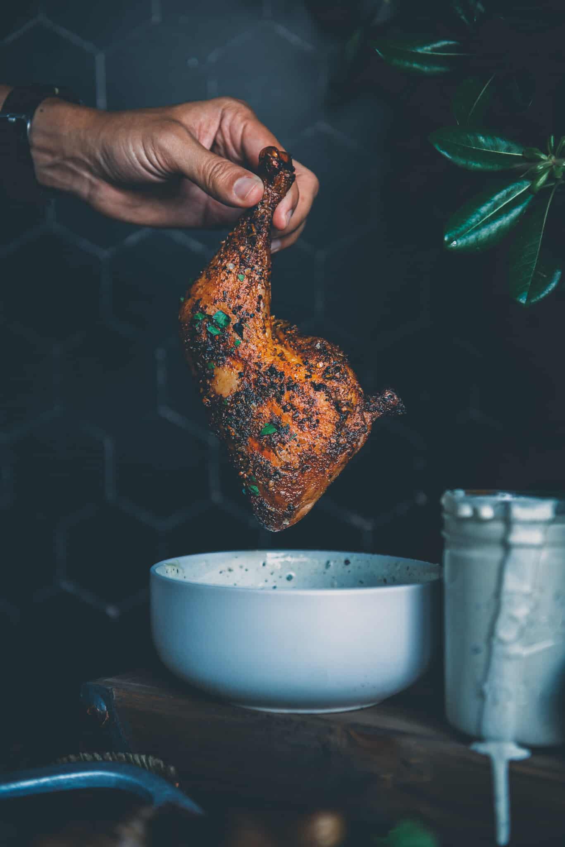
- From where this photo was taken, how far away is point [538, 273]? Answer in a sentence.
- Measured from the camera, point [538, 273] is 71.9 cm away.
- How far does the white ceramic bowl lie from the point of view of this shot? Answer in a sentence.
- The white ceramic bowl lies at roughly 64.1 cm from the camera.
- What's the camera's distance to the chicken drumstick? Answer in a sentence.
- In this image, the depth of the chicken drumstick is roughly 71.3 cm.
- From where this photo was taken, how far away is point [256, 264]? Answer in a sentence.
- Point [256, 264] sits 72.8 cm from the camera.
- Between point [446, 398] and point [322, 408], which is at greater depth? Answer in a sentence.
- Between point [446, 398] and point [322, 408], the more distant from the lens is point [446, 398].
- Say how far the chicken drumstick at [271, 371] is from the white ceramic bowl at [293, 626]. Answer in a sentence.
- The white ceramic bowl at [293, 626] lies at a distance from the chicken drumstick at [271, 371] of about 15.7 cm.
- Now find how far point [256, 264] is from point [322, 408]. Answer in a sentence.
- Going straight from point [322, 408] to point [256, 264] covers 9.7 cm.
